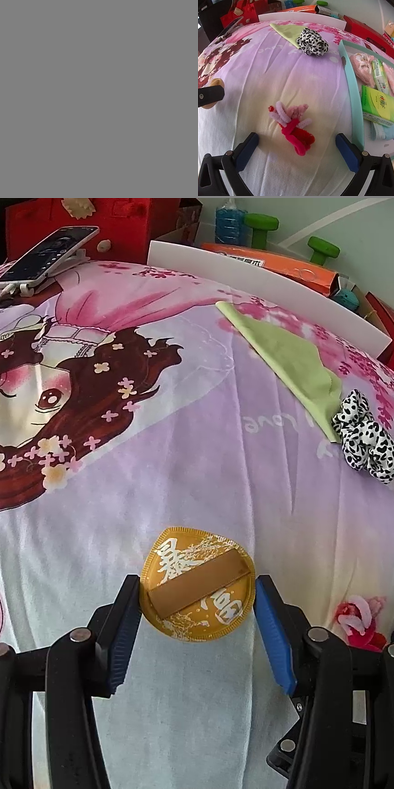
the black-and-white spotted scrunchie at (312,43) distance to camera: 12.4 centimeters.
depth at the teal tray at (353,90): 11.3 centimeters.
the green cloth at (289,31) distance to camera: 21.5 centimeters.
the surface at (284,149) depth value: 9.2 centimeters.
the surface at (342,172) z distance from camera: 7.6 centimeters.
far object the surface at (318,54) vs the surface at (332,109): The surface at (318,54).
